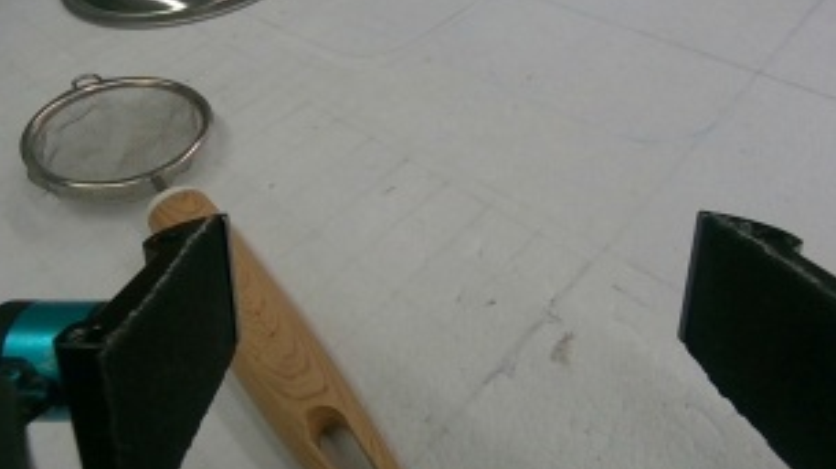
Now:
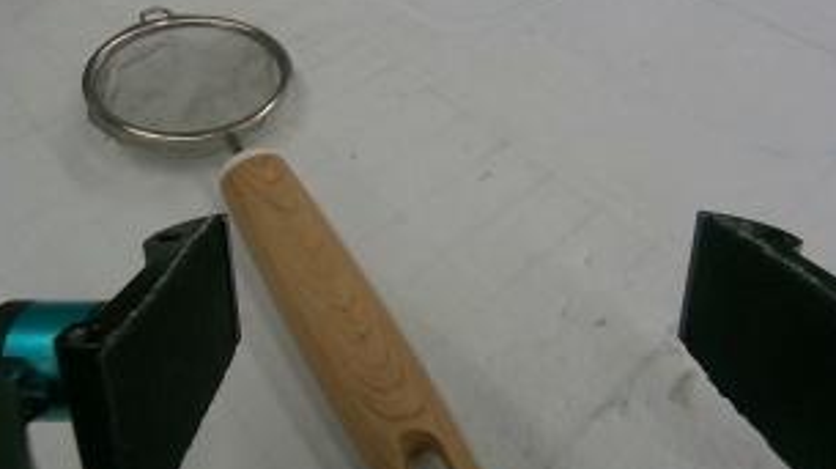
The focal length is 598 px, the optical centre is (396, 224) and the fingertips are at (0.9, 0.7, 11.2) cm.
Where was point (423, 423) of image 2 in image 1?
[327, 400]
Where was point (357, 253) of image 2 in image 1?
[276, 269]
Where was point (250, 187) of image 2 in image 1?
[172, 220]
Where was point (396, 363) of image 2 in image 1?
[302, 352]
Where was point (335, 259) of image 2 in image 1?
[249, 272]
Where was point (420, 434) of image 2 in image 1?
[325, 410]
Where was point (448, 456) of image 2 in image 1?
[349, 425]
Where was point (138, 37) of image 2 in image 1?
[70, 102]
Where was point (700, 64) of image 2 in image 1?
[578, 72]
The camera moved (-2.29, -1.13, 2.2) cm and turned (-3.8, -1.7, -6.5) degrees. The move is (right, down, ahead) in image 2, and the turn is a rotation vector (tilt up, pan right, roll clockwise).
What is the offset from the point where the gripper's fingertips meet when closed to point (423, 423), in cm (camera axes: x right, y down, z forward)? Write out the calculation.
Match in image 1: (327, 400)
Lens distortion: small
Without the rotation = (327, 400) rotated by (3.8, 1.7, 6.5) degrees = (329, 350)
Disparity in x = 329 − 423 = -94 px
Pixels from centre = 329 − 396 = -67 px
Depth = (focal length × move right − pixels from centre × move ahead) / disparity = (598 × (-2.29) − (-67) × 2.2) / (-94) = (-1369.42 − (-147.4)) / (-94) = -1222.02 / (-94) = 13.0 cm
Right of the camera = (x − centre x) × depth / focal length = (423 − 396) × 13.0 / 598 = 0.6 cm
Down from the camera = (y − centre y) × depth / focal length = (423 − 224) × 13.0 / 598 = 4.3 cm
From the fingertips = (right, down, depth) − fingertips = (0.6, 4.3, 13.0) − (0.9, 0.7, 11.2) = (-0.3, 3.6, 1.8) cm
Between the fingers? no
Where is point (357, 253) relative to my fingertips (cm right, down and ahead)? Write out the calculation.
Match in image 1: (276, 269)
Lens distortion: small
Without the rotation = (276, 269) rotated by (3.8, 1.7, 6.5) degrees = (293, 216)
Disparity in x = 293 − 357 = -64 px
Pixels from centre = 293 − 396 = -103 px
Depth = (focal length × move right − pixels from centre × move ahead) / disparity = (598 × (-2.29) − (-103) × 2.2) / (-64) = (-1369.42 − (-226.6)) / (-64) = -1142.82 / (-64) = 17.9 cm
Right of the camera = (x − centre x) × depth / focal length = (357 − 396) × 17.9 / 598 = -1.2 cm
Down from the camera = (y − centre y) × depth / focal length = (253 − 224) × 17.9 / 598 = 0.9 cm
From the fingertips = (right, down, depth) − fingertips = (-1.2, 0.9, 17.9) − (0.9, 0.7, 11.2) = (-2.1, 0.2, 6.7) cm
Between the fingers? no
